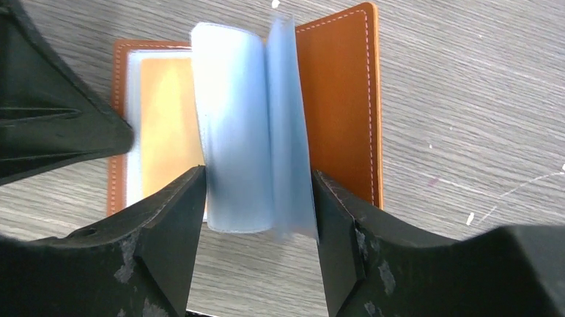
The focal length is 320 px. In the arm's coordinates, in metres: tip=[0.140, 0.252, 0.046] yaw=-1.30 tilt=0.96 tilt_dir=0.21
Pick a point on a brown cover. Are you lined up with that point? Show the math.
Brown cover: at (336, 39)
Where the gripper would land if lowered straight down: (255, 178)
Offset right in the image ≈ 0.030 m
Offset up in the image ≈ 0.055 m
Image right, in the arm's axes = (cos(yaw), sin(yaw)) = (cos(-1.30), sin(-1.30)) = (0.267, -0.964)
Image up, in the arm's axes = (-sin(yaw), cos(yaw)) = (0.964, 0.267)
Move = offset right * image right + offset up * image up = 0.030 * (0.267, -0.964) + 0.055 * (0.964, 0.267) = (0.061, -0.014) m
New position = tip + move = (0.140, 0.252) + (0.061, -0.014) = (0.201, 0.238) m
Length of the move = sqrt(0.061^2 + (-0.014)^2) = 0.063 m
Lined up (within 0.02 m)? 0.063 >= 0.02, so no
